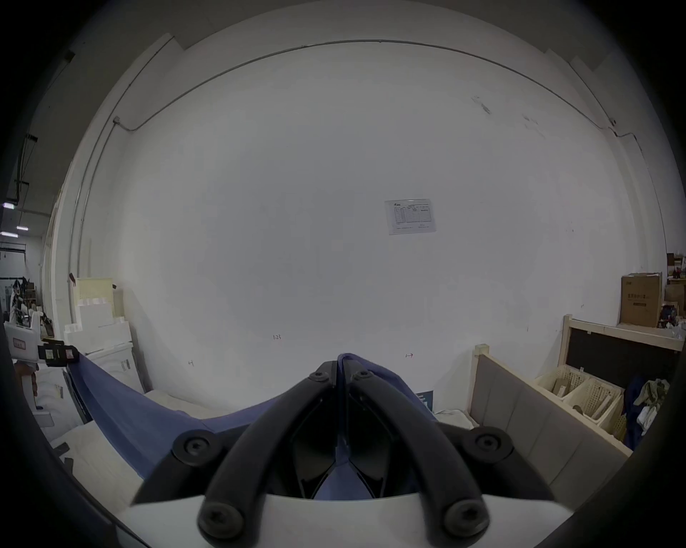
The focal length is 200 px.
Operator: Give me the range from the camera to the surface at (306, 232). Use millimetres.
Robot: 902 mm
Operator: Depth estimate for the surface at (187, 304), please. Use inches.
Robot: 37.3 in
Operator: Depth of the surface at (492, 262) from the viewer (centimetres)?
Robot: 83.2 cm
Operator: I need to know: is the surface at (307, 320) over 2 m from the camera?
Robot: nope
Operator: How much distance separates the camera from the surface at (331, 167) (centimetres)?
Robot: 90.0 cm
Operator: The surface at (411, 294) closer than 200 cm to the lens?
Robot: yep
